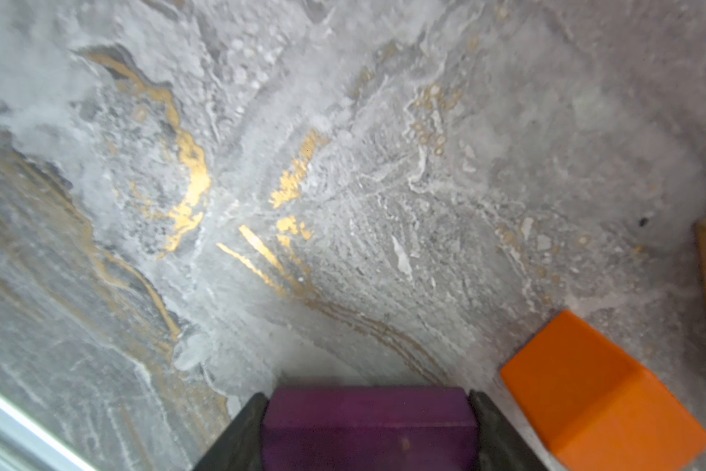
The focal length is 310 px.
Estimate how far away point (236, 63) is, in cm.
8.0
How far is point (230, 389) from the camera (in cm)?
10.1
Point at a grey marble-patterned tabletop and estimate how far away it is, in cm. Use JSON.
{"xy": [378, 105], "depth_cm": 8.3}
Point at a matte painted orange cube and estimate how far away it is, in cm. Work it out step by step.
Position in the image: (594, 407)
Opposite edges: (553, 455), (646, 368)
Span in the image = √((646 - 553)² + (455 - 368)²) = 127 px
Physical span ≈ 2.9 cm
Depth = focal length × physical span / span in the image = 310 × 2.9 / 127 = 7.1 cm
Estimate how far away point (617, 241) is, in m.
0.093
